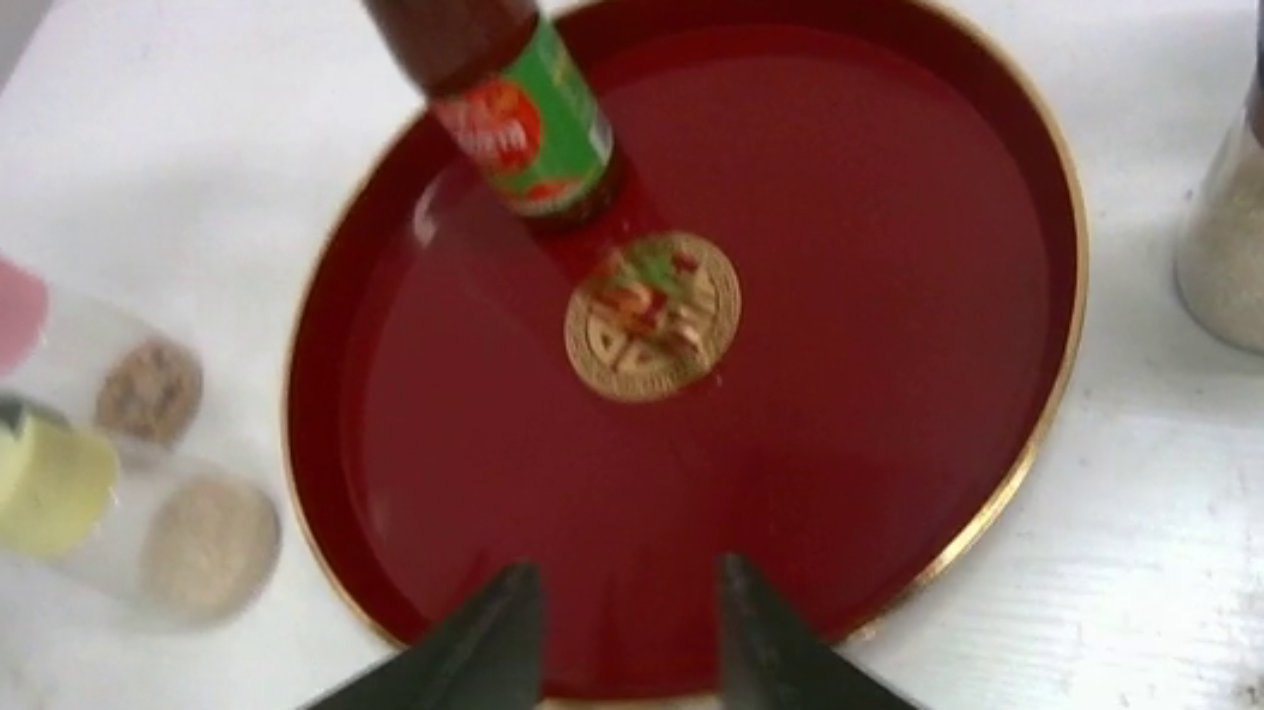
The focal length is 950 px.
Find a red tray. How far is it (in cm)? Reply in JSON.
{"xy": [855, 171], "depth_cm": 35.0}
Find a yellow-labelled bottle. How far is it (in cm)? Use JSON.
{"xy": [161, 531], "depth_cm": 33.4}
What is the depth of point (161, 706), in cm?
37.4
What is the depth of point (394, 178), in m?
0.42
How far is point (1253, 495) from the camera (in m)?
0.27
